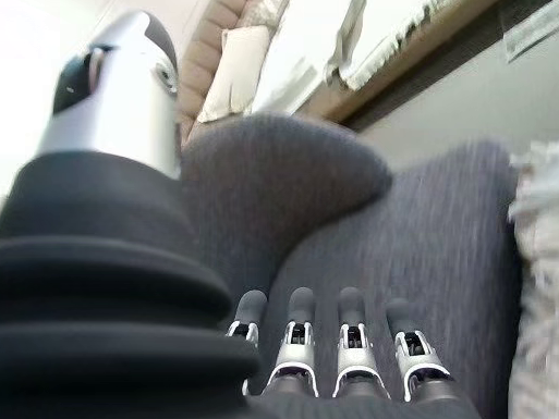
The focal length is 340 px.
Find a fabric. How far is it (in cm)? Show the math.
Location: (233, 87)
Endpoints: (223, 117), (248, 28)
Span in pixels = √((248 - 223)² + (117 - 28)²) = 92 px
Real span ≈ 60.7 cm
Depth = focal length × real span / span in pixels = 340 × 60.7 / 92 = 224.3 cm
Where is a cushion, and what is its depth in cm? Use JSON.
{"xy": [265, 10], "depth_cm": 224.6}
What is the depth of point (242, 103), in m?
2.13
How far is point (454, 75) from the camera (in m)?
1.24
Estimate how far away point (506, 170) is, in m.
0.49
